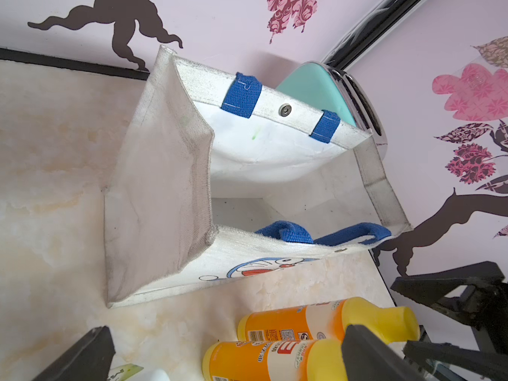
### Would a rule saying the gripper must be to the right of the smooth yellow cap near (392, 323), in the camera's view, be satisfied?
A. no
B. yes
A

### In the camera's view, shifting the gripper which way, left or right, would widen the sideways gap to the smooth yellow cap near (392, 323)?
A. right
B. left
B

